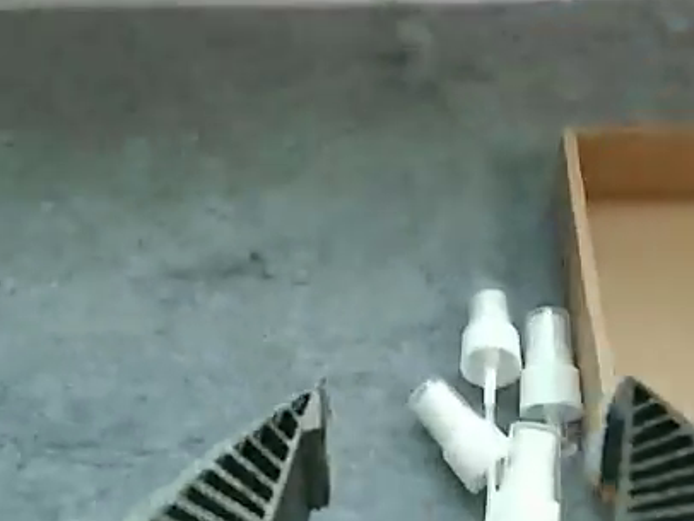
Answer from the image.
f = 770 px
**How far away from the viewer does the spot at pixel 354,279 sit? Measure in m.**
The camera is 0.333 metres from the spot at pixel 354,279.

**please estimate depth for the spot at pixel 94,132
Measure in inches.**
It's 15.8 inches away.

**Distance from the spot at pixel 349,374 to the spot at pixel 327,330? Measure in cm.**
That's roughly 2.3 centimetres.

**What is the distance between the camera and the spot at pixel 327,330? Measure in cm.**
Its depth is about 31.8 centimetres.

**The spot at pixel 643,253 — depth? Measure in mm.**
I'd say 326 millimetres.

